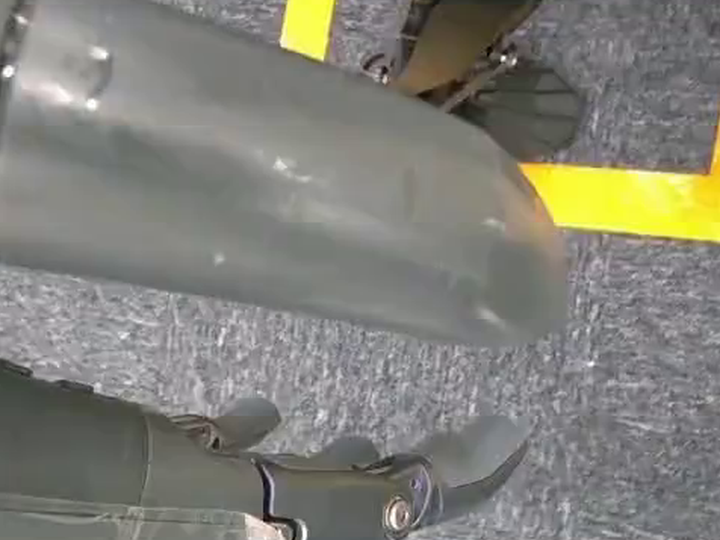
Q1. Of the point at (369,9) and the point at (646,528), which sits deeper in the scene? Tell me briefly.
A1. The point at (369,9) sits farther back.

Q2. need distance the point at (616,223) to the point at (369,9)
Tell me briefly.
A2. That's roughly 362 mm.

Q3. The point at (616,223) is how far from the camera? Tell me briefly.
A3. I'd say 643 mm.

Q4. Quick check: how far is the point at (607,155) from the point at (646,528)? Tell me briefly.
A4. Best guess: 360 mm.

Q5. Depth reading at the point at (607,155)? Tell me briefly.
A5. It's roughly 651 mm from the lens.

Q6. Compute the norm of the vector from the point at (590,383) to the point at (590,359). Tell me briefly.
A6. Close to 24 mm.

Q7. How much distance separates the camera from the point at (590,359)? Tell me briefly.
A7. Roughly 642 mm from the viewpoint.

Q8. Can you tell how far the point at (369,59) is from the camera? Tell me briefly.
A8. The depth is 729 mm.

